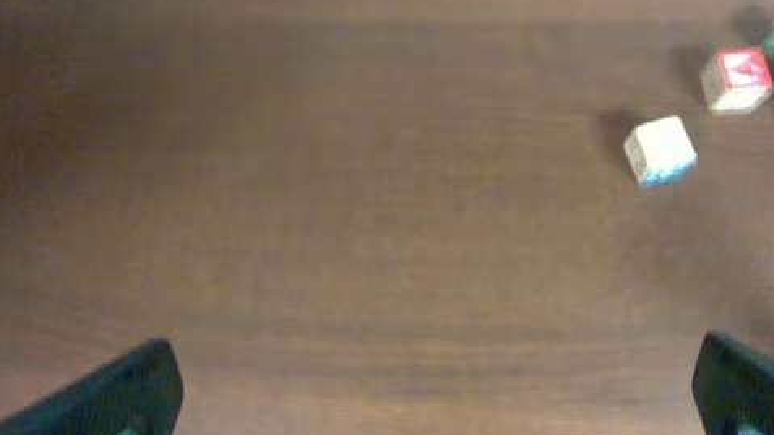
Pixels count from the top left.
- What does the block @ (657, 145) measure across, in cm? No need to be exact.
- 4 centimetres
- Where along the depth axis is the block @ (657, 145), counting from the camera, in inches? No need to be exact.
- 13 inches
